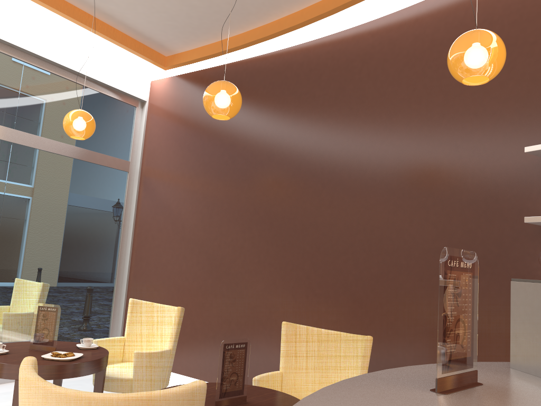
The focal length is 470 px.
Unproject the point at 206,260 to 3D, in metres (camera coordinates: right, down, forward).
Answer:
(-0.74, 0.66, 5.41)

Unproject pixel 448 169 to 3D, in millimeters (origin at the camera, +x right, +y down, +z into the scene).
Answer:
(1397, -264, 3682)

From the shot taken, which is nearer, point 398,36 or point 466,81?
point 466,81

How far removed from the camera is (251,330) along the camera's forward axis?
192 inches

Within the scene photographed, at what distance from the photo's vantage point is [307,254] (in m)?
4.59

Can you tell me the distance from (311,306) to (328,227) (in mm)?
769

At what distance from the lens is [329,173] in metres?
4.56

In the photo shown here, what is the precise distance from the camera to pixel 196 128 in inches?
229

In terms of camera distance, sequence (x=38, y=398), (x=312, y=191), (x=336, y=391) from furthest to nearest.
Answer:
(x=312, y=191) → (x=38, y=398) → (x=336, y=391)

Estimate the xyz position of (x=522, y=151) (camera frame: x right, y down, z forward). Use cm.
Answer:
(174, -35, 323)

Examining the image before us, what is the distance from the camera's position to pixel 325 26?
4.80 meters

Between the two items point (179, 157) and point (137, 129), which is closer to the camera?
point (179, 157)

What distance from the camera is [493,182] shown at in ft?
11.1

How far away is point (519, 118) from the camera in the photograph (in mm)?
3280

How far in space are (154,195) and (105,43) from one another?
1928 millimetres

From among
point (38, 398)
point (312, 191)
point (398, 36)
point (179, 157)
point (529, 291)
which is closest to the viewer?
point (38, 398)

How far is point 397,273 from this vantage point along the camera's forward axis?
389 cm

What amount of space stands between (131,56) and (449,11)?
381cm

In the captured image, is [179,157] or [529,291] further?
[179,157]

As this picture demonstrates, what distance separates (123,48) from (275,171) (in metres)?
2.44

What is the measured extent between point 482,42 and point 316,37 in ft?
9.29

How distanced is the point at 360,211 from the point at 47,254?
352 centimetres

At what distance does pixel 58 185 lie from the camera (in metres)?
5.39
